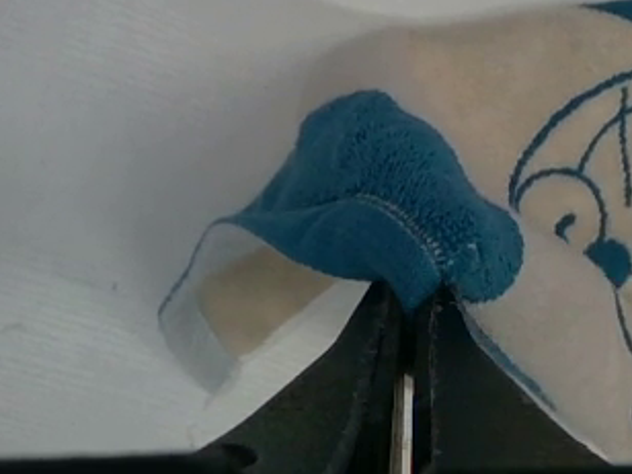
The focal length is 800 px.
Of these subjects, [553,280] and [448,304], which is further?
[553,280]

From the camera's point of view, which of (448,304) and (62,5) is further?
(62,5)

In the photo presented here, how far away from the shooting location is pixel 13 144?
1.196 feet

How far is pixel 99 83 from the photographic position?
14.38 inches

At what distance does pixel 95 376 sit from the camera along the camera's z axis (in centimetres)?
37.9

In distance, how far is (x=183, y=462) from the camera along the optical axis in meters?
0.036

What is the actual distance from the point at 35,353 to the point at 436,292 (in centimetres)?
28.1

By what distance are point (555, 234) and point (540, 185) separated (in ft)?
0.083

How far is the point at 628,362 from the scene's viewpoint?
392 mm

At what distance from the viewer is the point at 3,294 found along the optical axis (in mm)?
371

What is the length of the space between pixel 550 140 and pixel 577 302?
81mm

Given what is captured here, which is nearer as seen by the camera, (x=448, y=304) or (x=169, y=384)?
(x=448, y=304)

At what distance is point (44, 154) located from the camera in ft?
1.201

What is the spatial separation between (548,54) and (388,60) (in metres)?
0.081

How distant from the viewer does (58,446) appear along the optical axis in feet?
1.248

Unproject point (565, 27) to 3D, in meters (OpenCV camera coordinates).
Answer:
(0.124, -0.104, 0.379)

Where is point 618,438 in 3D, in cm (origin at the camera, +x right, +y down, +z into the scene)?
(15.2, 10.2, 39.3)

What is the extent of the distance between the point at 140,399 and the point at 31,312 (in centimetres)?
5.9

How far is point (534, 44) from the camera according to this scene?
1.239 feet

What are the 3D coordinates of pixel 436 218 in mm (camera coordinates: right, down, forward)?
(23, -4, 154)

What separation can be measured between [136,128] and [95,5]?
0.184 ft
